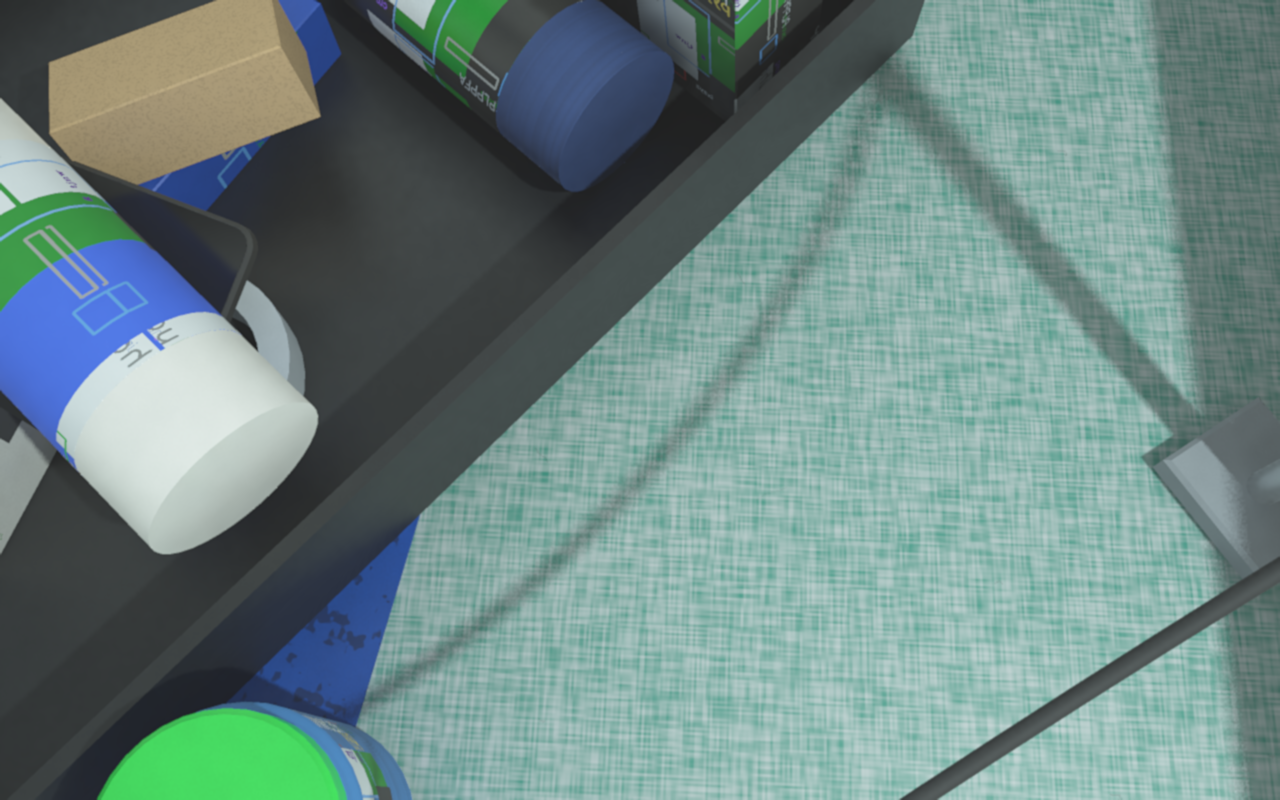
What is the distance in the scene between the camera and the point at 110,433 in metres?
0.396

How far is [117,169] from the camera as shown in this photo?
50.4 cm

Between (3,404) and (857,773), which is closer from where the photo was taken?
(857,773)

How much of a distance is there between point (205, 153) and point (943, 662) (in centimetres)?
39.0

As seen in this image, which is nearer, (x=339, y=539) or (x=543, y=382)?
(x=339, y=539)

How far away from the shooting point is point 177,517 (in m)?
0.411

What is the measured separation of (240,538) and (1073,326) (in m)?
0.390

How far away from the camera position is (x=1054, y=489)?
0.514 meters

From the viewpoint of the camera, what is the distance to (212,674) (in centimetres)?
44.9

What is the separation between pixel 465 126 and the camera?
0.572m

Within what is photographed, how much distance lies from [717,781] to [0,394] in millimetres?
364

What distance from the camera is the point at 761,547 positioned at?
19.93 inches

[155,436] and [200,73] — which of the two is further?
[200,73]

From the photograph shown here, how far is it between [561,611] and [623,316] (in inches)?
5.49

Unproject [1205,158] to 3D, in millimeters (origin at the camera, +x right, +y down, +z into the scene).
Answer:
(278, -119, 569)

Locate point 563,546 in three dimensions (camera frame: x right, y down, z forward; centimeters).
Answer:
(-3.4, 6.4, 50.7)

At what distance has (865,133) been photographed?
575 millimetres

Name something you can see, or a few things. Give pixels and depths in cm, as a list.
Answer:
- box (181, 90): 48.3 cm
